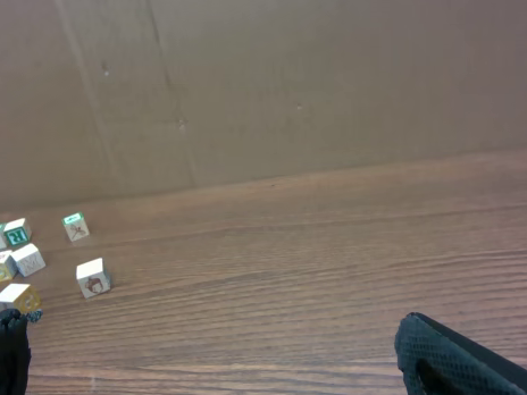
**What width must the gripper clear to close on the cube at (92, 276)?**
Probably around 3.4 centimetres.

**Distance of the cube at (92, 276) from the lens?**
I'd estimate 41.7 centimetres.

